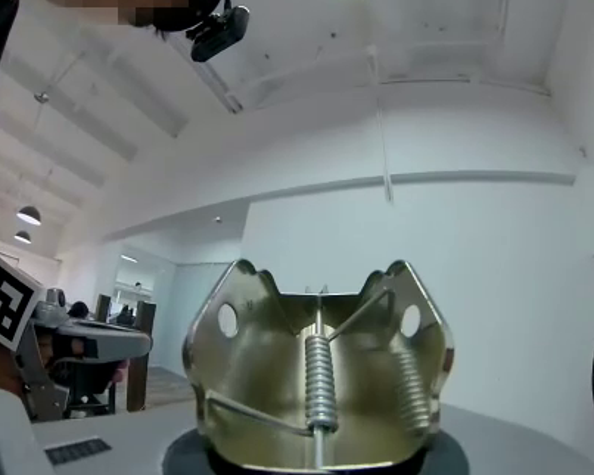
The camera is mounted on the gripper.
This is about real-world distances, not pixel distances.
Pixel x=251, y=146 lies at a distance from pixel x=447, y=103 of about 157 centimeters.
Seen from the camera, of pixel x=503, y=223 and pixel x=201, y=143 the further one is pixel x=201, y=143.
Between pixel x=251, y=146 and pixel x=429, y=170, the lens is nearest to pixel x=429, y=170.
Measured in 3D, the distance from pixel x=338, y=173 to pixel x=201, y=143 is 175 centimeters.
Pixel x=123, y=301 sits 442 centimeters from the camera.
